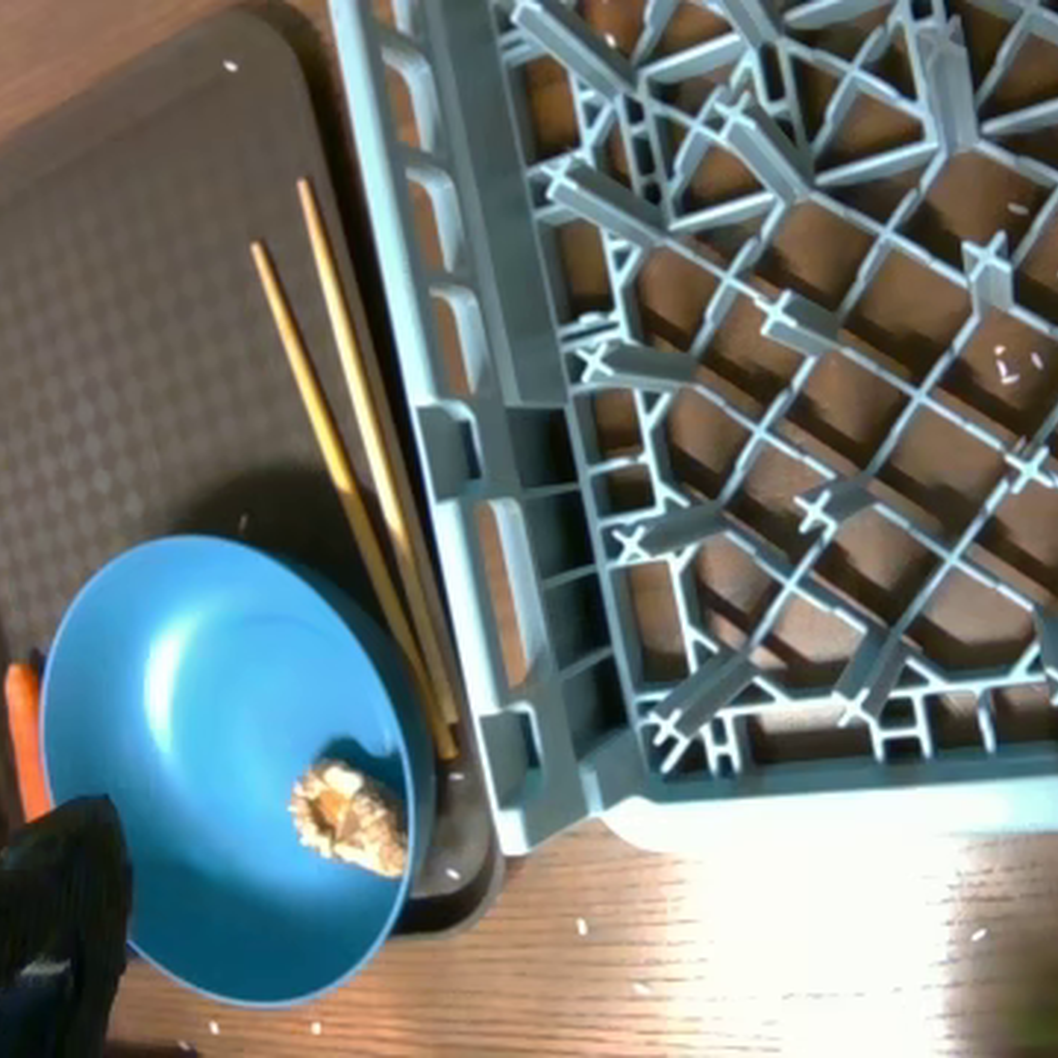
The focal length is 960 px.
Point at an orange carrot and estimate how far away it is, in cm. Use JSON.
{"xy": [16, 692], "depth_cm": 49.0}
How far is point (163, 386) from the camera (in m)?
0.450
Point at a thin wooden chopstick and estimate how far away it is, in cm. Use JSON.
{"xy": [257, 248], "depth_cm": 41.8}
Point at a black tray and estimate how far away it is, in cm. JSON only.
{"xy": [107, 421], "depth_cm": 46.7}
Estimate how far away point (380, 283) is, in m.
0.400
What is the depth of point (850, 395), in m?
0.332
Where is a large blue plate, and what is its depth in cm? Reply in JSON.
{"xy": [224, 674], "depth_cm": 45.0}
